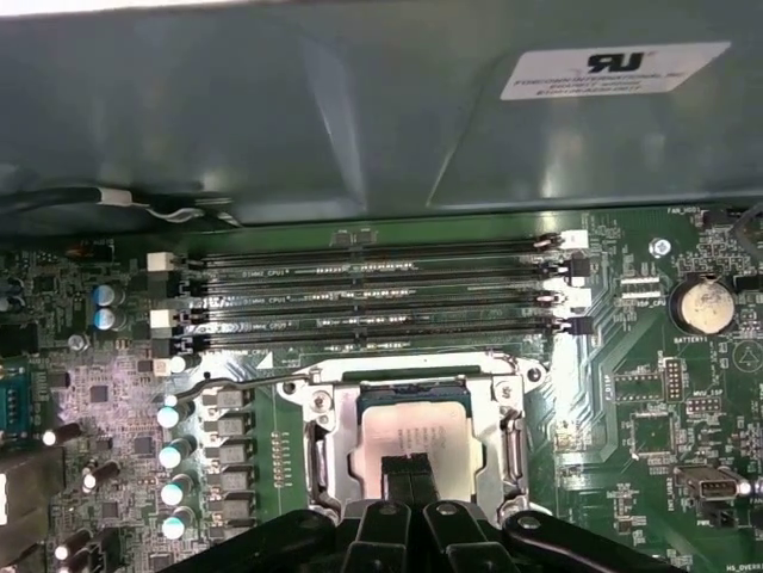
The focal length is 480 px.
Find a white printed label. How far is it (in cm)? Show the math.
Pixel: (614, 68)
Endpoints: (510, 76), (702, 66)
Size in the image = sqrt((702 - 510)^2 + (76 - 66)^2) = 192 px
Physical size: about 3.0 cm
Depth = focal length * physical size / size in the image = 480 * 3.0 / 192 = 7.5 cm
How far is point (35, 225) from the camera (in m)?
0.159
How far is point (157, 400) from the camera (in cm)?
18.3
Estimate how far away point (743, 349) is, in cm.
18.3
